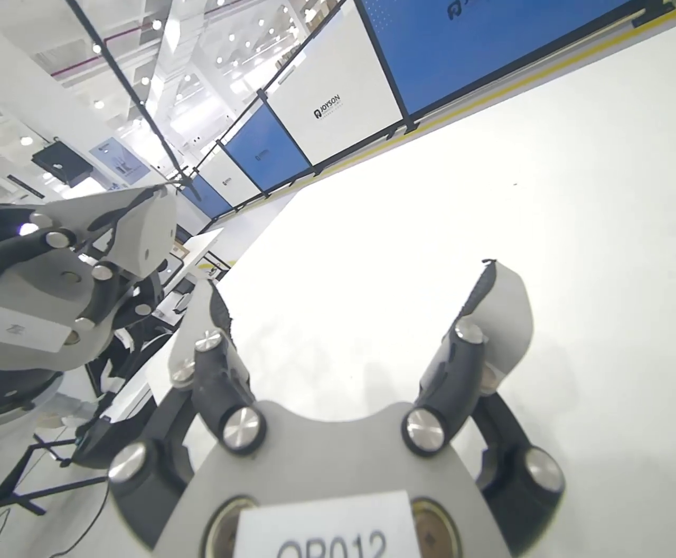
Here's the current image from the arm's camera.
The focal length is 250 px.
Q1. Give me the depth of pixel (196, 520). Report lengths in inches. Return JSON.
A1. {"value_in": 1.7}

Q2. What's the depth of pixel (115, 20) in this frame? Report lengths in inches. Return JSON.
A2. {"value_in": 139.0}

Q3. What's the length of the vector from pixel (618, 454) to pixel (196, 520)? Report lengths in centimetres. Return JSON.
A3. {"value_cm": 15.6}

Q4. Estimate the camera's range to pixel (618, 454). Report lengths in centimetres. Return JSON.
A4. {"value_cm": 9.8}

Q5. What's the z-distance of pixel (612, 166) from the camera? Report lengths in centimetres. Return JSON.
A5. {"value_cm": 18.9}

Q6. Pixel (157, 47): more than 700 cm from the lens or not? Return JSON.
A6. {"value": false}

